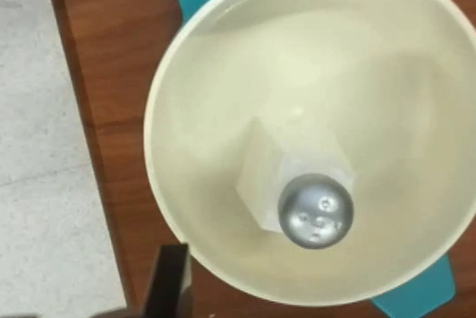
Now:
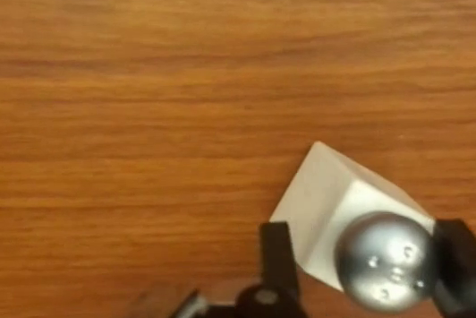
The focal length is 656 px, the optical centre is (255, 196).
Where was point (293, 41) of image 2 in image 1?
out of view
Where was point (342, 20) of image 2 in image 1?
out of view
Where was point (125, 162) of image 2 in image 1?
out of view
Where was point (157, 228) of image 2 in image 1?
out of view
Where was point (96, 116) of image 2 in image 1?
out of view
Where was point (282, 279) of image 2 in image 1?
on the gripper
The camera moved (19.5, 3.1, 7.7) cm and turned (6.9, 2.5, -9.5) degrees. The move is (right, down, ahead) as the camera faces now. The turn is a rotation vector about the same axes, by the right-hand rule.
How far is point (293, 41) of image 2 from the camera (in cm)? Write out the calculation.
Same point in image 1: out of view, so can't triangulate
Depth by eye ≈ 23.3 cm
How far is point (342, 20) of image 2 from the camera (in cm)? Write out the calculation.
Same point in image 1: out of view, so can't triangulate
Depth by eye ≈ 23.3 cm
